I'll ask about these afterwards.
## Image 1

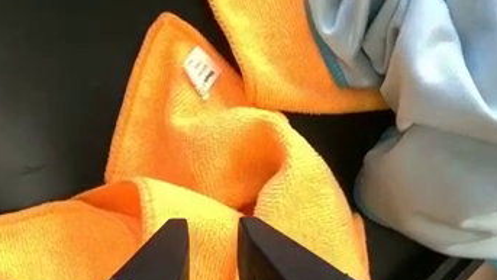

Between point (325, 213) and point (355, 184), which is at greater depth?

Point (355, 184) is the more distant one.

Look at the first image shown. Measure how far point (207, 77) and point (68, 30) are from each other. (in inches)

approx 3.1 inches

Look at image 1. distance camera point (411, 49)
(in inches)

About 8.9 inches.

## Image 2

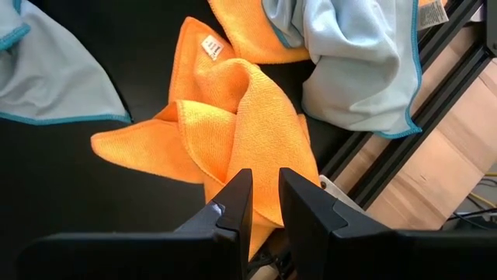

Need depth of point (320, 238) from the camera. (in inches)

I'd estimate 2.6 inches.

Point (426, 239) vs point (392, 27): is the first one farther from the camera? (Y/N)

N

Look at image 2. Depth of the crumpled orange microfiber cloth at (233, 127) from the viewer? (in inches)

9.2 inches or so.

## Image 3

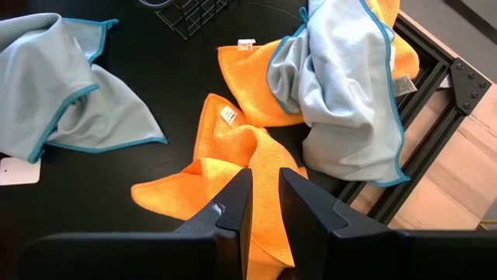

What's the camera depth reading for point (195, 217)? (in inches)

About 2.5 inches.

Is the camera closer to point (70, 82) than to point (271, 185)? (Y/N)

Y

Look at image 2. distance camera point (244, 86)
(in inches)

Roughly 9.2 inches.

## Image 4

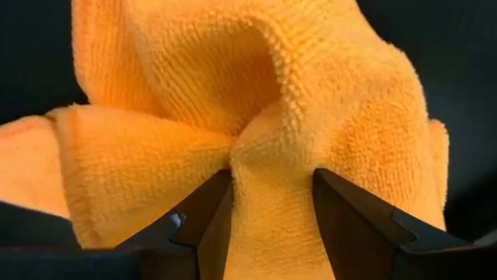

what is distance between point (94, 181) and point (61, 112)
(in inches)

About 0.9 inches apart.

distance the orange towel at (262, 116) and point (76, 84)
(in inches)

They're about 3.6 inches apart.

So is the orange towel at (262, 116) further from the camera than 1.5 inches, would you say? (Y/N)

Y

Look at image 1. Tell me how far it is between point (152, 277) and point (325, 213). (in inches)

approx 6.8 inches

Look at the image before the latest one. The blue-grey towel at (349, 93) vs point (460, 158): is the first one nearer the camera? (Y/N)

Y

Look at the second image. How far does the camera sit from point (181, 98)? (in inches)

The depth is 10.4 inches.

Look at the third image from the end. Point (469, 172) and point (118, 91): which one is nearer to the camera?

Should be point (118, 91).

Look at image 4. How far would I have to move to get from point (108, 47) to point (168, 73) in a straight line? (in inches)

It's about 1.6 inches.

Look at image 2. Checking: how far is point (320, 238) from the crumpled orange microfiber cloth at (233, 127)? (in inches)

roughly 6.9 inches

